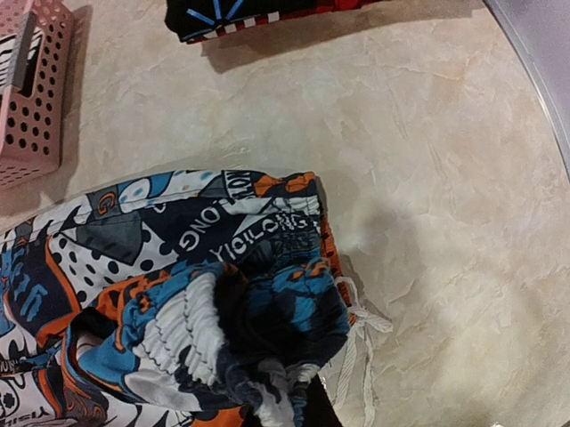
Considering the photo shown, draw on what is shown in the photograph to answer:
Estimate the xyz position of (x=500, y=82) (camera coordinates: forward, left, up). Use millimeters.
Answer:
(207, -190, 116)

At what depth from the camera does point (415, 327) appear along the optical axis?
0.207m

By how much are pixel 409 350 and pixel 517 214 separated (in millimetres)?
142

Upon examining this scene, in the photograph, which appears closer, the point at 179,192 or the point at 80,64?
the point at 179,192

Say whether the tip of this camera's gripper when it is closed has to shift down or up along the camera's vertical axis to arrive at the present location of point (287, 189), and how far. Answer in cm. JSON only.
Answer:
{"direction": "up", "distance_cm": 6.7}

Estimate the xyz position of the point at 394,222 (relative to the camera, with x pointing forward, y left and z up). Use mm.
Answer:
(212, -79, -8)

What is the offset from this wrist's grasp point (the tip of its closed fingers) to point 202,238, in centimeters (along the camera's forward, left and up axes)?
(10.7, 5.8, 3.5)

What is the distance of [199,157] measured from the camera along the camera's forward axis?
0.738 feet

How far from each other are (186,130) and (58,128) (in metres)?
0.144

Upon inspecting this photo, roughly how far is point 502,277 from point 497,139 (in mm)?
114

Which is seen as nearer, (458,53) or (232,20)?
(232,20)

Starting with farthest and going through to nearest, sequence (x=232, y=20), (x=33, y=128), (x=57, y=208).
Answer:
(x=57, y=208), (x=33, y=128), (x=232, y=20)

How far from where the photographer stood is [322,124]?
0.716 ft

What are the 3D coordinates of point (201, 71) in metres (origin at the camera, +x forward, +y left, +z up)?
(0.228, 0.070, 0.117)

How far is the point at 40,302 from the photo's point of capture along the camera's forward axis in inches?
7.81

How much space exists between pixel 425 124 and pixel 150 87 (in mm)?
230

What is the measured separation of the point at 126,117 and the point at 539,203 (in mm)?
369

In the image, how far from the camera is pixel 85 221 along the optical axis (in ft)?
0.696

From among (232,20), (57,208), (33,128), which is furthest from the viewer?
(57,208)

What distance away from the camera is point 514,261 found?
202 mm

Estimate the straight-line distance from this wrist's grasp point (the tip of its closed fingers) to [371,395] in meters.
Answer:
0.163

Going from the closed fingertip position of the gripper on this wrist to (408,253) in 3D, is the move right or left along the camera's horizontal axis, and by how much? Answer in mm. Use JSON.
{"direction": "right", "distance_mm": 88}

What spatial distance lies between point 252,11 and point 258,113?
7.8 centimetres

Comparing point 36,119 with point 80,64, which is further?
point 80,64

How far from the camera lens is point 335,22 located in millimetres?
220

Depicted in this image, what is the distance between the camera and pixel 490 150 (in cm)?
20.6

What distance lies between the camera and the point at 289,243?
0.191 metres
